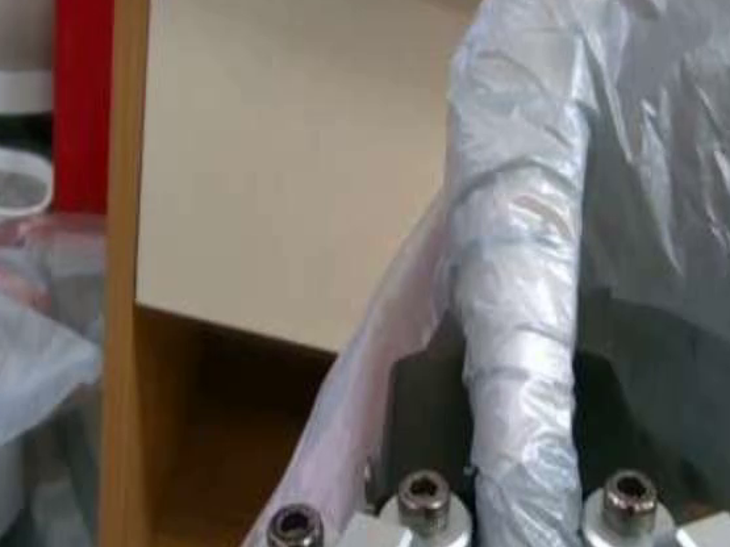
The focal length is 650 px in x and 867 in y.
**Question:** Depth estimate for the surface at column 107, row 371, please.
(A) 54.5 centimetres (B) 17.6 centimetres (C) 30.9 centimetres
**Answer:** C

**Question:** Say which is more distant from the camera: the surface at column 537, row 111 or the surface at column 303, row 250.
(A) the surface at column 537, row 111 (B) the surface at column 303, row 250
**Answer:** B

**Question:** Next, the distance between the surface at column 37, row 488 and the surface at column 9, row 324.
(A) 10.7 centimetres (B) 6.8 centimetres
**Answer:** A

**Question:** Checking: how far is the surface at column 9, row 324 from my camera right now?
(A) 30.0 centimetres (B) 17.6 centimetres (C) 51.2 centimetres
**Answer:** C

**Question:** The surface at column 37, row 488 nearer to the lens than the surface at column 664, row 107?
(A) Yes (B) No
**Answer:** B

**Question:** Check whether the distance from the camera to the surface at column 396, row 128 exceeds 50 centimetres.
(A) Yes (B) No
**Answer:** B

